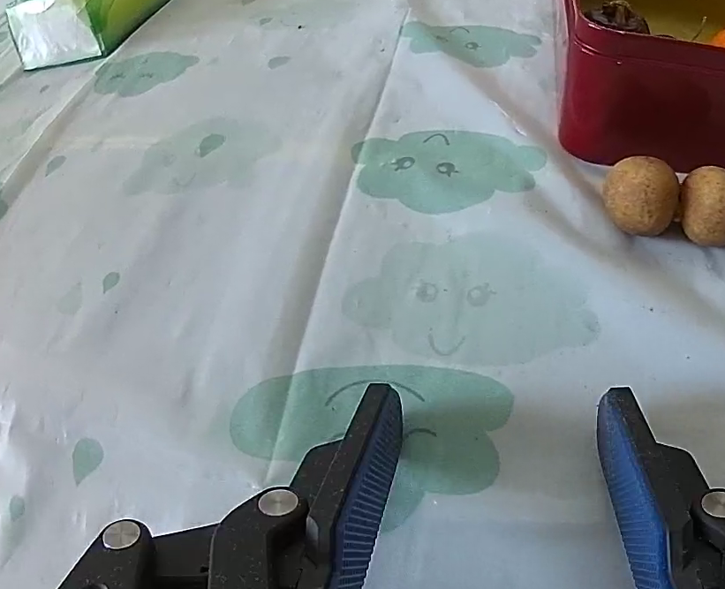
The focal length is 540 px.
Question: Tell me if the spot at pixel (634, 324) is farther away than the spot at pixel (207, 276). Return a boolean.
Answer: False

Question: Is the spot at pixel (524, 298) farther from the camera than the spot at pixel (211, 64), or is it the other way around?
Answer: The spot at pixel (211, 64).

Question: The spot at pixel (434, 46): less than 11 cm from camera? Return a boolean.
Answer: False

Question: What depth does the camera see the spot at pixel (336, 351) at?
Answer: 14.6 cm.

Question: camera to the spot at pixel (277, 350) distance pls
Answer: 14.9 cm.

